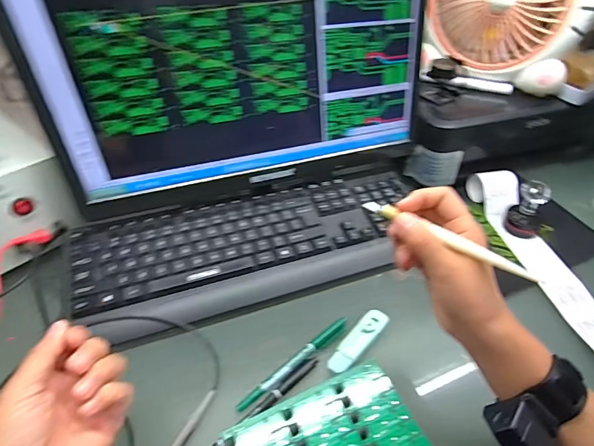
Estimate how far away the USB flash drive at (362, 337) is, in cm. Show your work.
Edge pixels: (383, 312), (330, 372)
Real size parallel to the image plane ≈ 8.3 cm
Size in the image = sqrt((383 - 330)^2 + (372 - 312)^2) = 80 px
Focal length ≈ 410 px
Depth = focal length * real size / size in the image = 410 * 8.3 / 80 = 42.5 cm
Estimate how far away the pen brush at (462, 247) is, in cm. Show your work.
Edge pixels: (369, 202), (541, 281)
Real size parallel to the image plane ≈ 14.8 cm
Size in the image = sqrt((541 - 369)^2 + (281 - 202)^2) = 189 px
Depth = focal length * real size / size in the image = 410 * 14.8 / 189 = 32.1 cm
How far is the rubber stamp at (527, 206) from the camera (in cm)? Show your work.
Edge pixels: (538, 181), (517, 237)
Real size parallel to the image plane ≈ 8.4 cm
Size in the image = sqrt((538 - 517)^2 + (237 - 181)^2) = 60 px
Depth = focal length * real size / size in the image = 410 * 8.4 / 60 = 57.4 cm
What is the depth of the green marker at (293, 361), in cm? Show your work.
Edge pixels: (237, 412), (346, 321)
Real size parallel to the image plane ≈ 14.3 cm
Size in the image = sqrt((346 - 237)^2 + (412 - 321)^2) = 142 px
Depth = focal length * real size / size in the image = 410 * 14.3 / 142 = 41.3 cm
